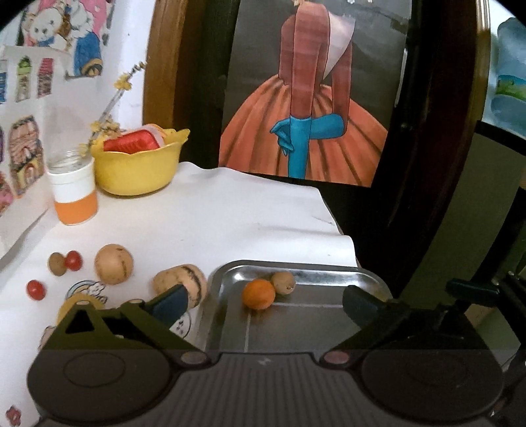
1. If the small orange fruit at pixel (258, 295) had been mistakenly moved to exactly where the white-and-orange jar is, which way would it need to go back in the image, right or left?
right
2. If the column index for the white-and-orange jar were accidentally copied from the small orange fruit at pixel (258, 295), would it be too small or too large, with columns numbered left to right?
too large
